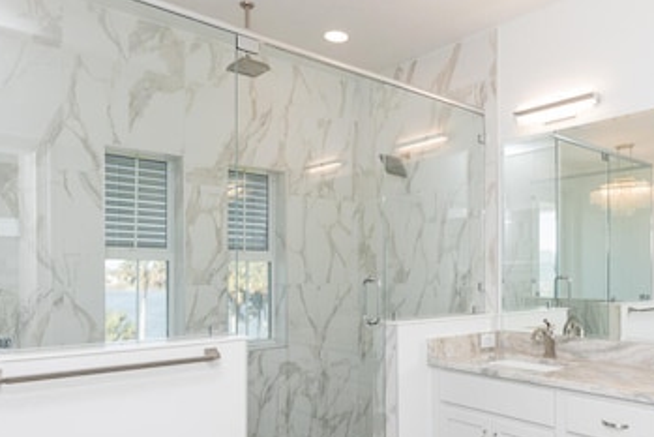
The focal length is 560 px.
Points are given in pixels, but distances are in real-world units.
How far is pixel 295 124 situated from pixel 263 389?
153cm

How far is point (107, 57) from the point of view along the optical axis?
85.4 inches

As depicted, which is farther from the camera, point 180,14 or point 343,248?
point 343,248

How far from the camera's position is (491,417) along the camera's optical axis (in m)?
2.40

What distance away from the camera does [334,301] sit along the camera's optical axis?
3267mm

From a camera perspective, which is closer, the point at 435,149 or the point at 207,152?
the point at 207,152

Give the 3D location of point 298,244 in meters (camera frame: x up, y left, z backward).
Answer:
(-0.16, 0.15, -3.31)

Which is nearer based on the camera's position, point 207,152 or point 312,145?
point 207,152

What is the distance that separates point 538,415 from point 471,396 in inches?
15.5

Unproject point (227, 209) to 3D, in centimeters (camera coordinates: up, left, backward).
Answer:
(3, 38, -236)

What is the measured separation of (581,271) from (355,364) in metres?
1.34

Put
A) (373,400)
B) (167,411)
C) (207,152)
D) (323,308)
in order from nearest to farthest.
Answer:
(167,411)
(207,152)
(373,400)
(323,308)

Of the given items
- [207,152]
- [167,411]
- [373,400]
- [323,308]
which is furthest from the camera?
[323,308]

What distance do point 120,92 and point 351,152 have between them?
1.39 metres

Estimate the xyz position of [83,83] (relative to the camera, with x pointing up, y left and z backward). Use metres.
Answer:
(0.45, 0.81, -2.13)

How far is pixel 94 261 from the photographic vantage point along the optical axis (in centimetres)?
210

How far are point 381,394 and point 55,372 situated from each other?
4.92 feet

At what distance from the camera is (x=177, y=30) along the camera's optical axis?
7.52 ft

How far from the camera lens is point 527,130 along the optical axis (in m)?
2.96

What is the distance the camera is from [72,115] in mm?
2131

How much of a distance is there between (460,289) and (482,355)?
0.40 m

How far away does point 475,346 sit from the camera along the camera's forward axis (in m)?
2.92

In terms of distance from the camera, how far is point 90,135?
2.15 m
